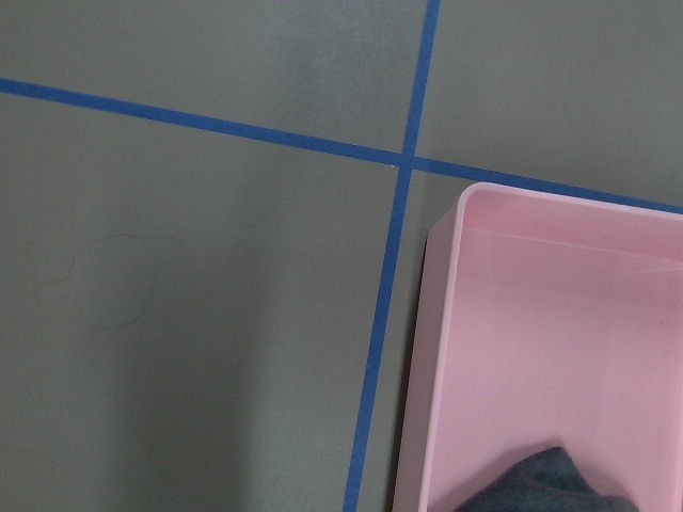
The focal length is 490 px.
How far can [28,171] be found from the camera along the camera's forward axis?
0.360m

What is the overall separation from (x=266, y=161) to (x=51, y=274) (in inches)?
6.92

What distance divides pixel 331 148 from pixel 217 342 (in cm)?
16.9

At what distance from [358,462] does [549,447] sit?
146mm

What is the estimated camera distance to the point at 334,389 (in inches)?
14.44

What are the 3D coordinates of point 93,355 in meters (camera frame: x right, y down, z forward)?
(-0.180, 0.073, 0.356)

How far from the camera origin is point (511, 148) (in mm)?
386

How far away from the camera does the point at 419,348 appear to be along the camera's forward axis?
0.343 meters

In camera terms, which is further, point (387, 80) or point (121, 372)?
point (387, 80)

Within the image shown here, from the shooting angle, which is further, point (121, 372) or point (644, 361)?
point (644, 361)

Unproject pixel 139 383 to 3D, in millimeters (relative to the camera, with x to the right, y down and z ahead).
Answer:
(-147, 94, 357)

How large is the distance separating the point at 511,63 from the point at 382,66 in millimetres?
103

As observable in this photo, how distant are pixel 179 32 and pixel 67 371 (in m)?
0.264

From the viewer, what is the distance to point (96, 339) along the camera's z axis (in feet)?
1.171

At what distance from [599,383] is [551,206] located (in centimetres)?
17.3

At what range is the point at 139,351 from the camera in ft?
1.177

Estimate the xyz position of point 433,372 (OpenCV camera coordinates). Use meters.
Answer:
(0.053, 0.069, 0.287)

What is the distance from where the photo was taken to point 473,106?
386 millimetres

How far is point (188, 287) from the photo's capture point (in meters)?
0.364

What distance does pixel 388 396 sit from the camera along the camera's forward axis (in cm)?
36.9
